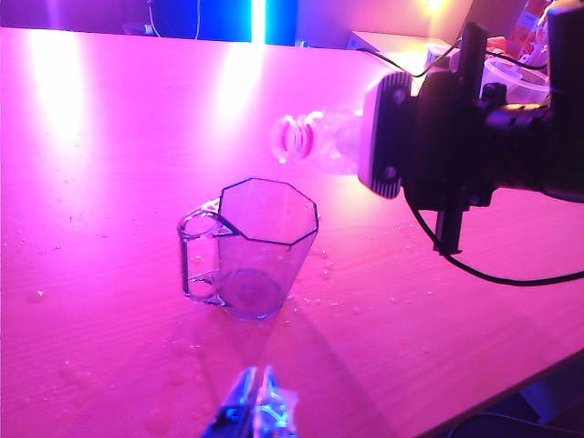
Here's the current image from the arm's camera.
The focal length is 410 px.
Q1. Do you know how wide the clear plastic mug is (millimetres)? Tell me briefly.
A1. About 97 mm, judging by the image.

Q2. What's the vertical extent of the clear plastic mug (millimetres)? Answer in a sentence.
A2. It's 104 mm tall.

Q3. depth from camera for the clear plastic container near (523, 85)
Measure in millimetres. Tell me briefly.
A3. Somewhere near 892 mm.

